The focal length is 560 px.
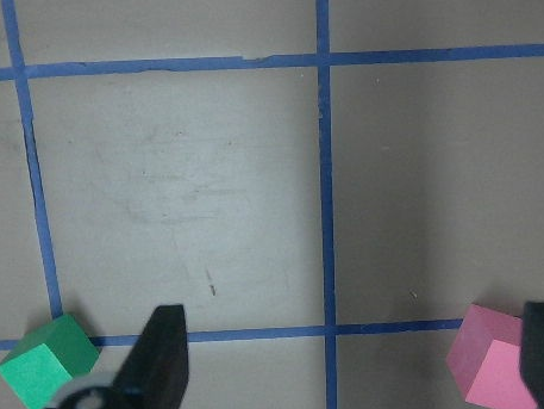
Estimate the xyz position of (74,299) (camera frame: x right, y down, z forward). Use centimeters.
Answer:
(-17.1, 8.3, 50.3)

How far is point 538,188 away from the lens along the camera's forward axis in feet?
1.494

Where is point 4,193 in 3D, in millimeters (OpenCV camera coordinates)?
(-220, -9, 477)

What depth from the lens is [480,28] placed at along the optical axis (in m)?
0.420

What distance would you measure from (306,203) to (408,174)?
3.50 inches

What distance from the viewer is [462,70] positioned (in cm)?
43.0

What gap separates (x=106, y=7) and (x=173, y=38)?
0.178 feet

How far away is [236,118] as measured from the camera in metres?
0.450

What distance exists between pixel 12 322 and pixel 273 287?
0.759ft

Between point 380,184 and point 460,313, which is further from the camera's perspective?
point 460,313

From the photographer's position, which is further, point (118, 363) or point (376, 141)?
point (118, 363)

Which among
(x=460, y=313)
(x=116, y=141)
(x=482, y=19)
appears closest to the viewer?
(x=482, y=19)

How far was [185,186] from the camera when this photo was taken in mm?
468

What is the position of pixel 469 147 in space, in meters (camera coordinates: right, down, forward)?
(0.163, -0.047, 0.448)

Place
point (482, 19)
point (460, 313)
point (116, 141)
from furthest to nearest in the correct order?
point (460, 313) > point (116, 141) > point (482, 19)

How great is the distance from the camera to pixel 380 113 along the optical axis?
0.443 m

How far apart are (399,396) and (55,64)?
16.28 inches

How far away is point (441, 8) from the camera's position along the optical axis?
41.7 centimetres

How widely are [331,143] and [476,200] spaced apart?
5.25 inches

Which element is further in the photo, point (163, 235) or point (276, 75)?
point (163, 235)

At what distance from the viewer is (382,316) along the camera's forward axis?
496 mm

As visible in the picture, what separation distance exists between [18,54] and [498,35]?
1.230 ft

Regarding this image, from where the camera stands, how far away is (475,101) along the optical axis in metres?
0.437
